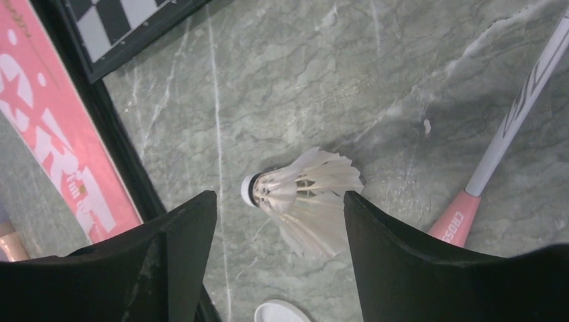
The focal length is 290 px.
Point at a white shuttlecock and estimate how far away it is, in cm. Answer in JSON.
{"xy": [297, 191], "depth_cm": 18.2}
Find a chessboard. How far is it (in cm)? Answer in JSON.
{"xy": [113, 26], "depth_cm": 23.7}
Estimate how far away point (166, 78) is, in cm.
25.4
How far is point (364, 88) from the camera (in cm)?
17.2
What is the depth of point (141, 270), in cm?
7.4
